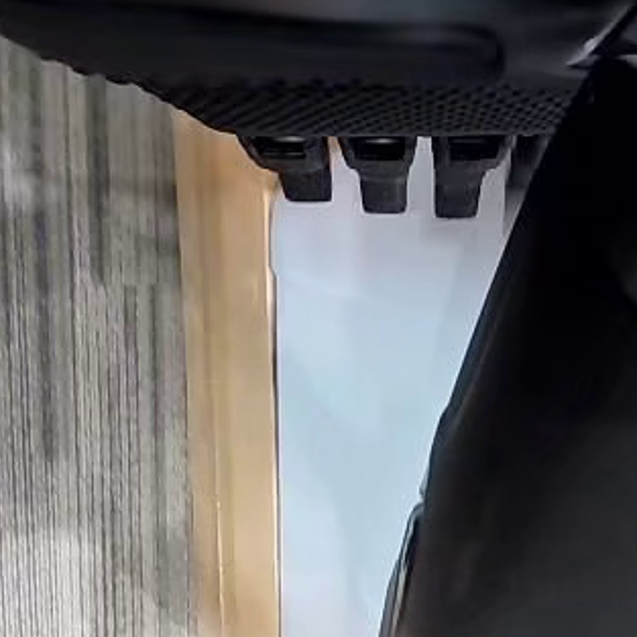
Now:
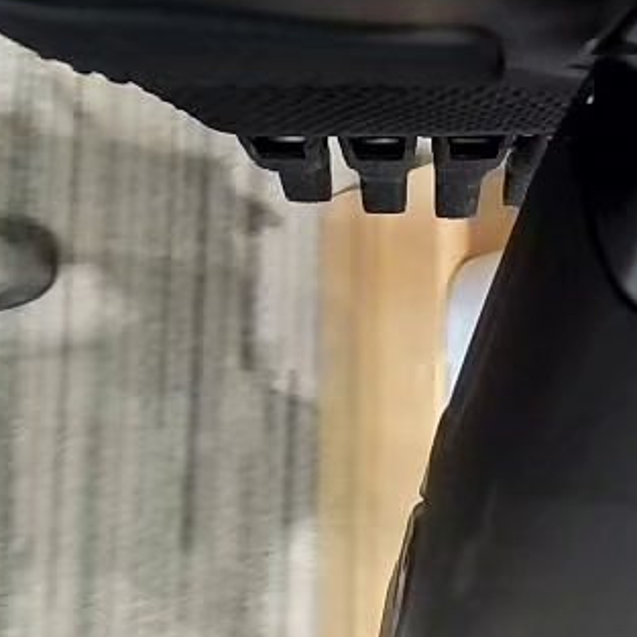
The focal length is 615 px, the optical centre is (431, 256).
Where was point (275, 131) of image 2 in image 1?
on the gripper
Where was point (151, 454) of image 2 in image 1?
[2, 367]
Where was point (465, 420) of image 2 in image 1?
on the gripper
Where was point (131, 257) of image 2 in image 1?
out of view
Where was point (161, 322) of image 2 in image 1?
[3, 235]
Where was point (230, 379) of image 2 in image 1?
[86, 293]
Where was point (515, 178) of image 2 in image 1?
on the gripper
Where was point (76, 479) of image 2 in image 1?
out of view
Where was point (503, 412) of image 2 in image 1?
on the gripper
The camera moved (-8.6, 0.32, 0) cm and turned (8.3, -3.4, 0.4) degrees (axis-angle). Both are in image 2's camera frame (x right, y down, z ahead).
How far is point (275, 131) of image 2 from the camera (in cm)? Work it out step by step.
Match in image 1: it moves with the camera, so can't triangulate
Depth by eye ~ 9.6 cm
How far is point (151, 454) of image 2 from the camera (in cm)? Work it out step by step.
Match in image 1: (2, 367)
Lens distortion: small
Corrected for the turn = (2, 367) rotated by (-8.3, 3.4, -0.4) degrees = (41, 459)
Disparity in x = 41 - 151 = -110 px
Pixels from centre = 41 - 431 = -390 px
Depth = (focal length * move right - pixels from centre * move ahead) / disparity = (615 * (-8.6) - (-390) * 0) / (-110) = (-5289 - 0) / (-110) = -5289 / (-110) = 48.1 cm
